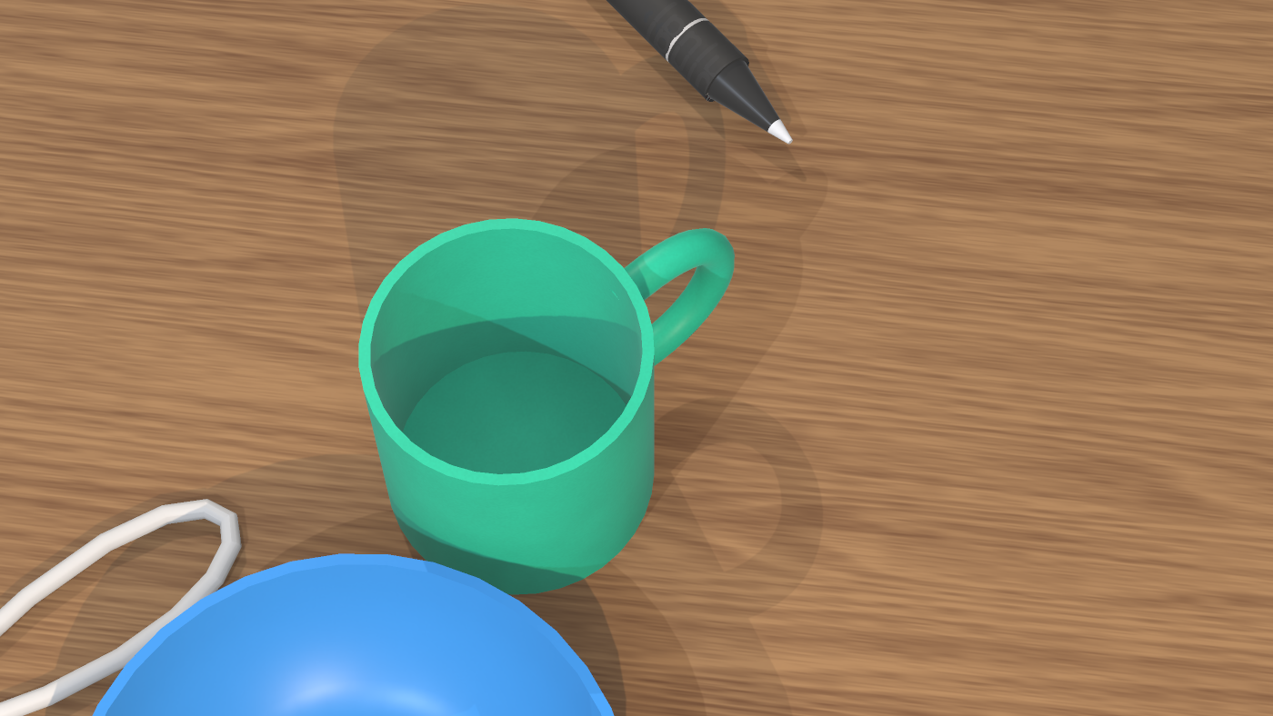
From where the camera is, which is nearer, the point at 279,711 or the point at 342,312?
the point at 279,711

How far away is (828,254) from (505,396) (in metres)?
0.104

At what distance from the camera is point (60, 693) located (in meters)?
0.708

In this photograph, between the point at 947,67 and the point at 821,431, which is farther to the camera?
the point at 947,67

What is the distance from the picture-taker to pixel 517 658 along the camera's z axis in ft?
2.263

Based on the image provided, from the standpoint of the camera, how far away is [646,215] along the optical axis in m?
0.774

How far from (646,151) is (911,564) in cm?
15.0

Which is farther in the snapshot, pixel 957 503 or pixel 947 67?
pixel 947 67

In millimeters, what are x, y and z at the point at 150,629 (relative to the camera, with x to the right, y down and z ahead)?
(-131, 73, 715)

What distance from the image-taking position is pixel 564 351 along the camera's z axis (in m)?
0.746

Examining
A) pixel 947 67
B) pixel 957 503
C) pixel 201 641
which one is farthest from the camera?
pixel 947 67

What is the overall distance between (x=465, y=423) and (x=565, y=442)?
0.029 meters

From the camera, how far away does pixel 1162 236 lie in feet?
2.527

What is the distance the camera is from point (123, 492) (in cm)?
73.8

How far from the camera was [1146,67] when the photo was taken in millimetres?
795

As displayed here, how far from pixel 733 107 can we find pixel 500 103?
0.070 meters

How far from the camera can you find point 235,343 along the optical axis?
0.757 metres

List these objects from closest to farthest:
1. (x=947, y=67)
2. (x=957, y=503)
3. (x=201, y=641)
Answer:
(x=201, y=641) < (x=957, y=503) < (x=947, y=67)

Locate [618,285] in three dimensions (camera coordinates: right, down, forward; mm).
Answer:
(-5, -19, 681)

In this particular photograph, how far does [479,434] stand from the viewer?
0.740 metres

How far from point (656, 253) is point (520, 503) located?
77 millimetres

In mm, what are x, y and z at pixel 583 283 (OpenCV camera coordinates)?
(-14, -20, 701)

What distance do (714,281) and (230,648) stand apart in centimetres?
16.2
